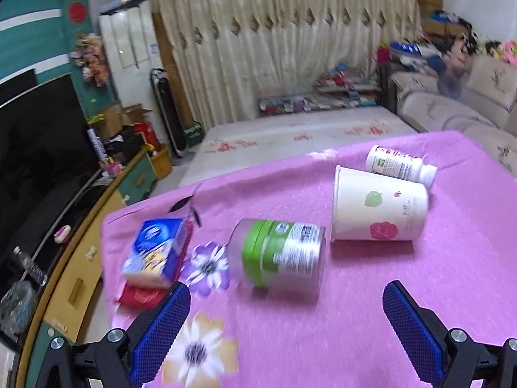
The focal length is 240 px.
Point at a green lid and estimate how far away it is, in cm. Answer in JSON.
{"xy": [254, 253], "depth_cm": 16.2}
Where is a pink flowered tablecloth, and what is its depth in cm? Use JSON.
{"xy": [325, 371], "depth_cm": 13.6}
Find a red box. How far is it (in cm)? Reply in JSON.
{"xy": [139, 298], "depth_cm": 18.6}
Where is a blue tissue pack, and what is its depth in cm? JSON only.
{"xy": [156, 251], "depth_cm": 20.0}
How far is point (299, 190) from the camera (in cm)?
28.0
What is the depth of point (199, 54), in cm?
199.2
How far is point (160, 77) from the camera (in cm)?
163.5
